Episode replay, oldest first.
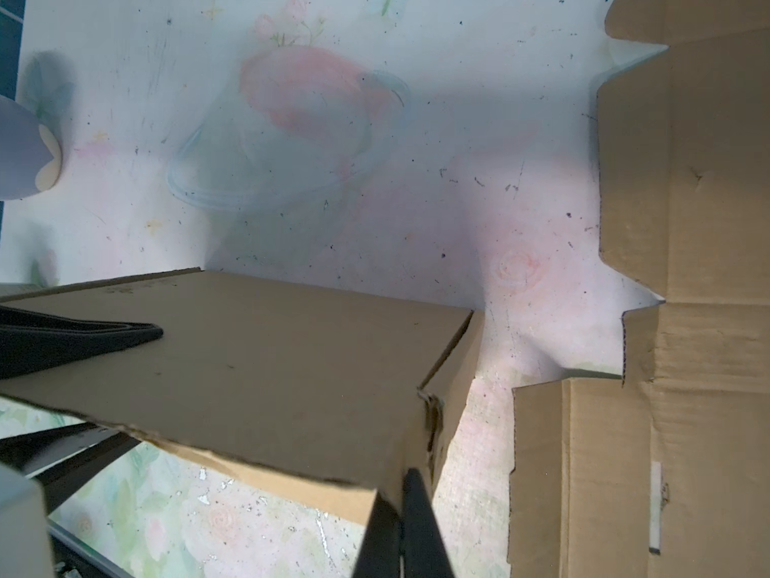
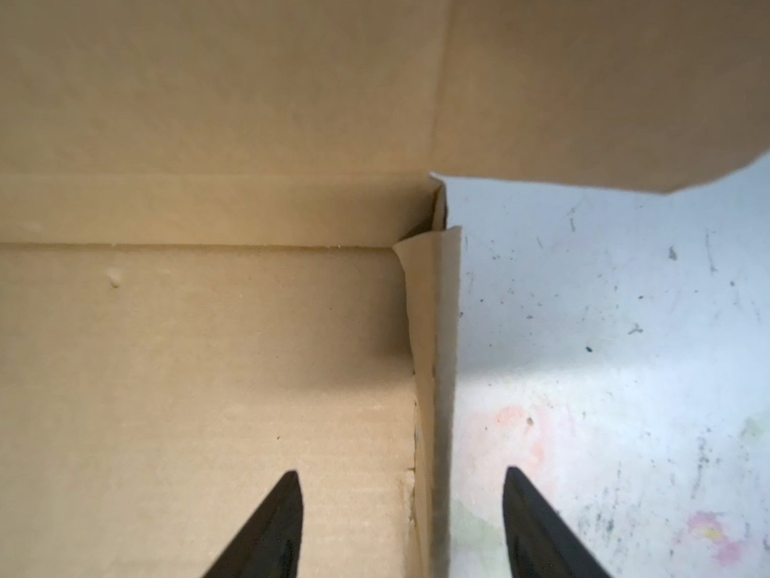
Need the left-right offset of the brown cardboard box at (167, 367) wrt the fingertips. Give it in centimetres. left: 9.3 cm
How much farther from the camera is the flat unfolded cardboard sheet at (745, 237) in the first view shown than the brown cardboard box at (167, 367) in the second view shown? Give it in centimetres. 7.7 cm
